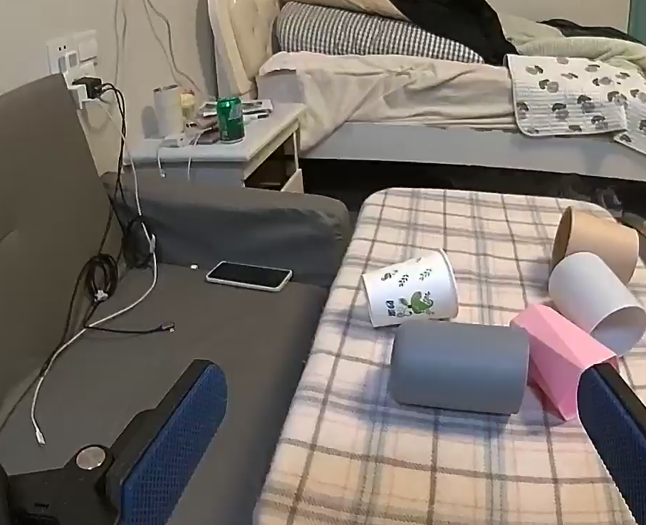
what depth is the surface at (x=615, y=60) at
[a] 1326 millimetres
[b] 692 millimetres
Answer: a
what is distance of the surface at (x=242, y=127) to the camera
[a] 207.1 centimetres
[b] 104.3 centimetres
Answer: b
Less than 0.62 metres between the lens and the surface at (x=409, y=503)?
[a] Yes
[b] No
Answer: a
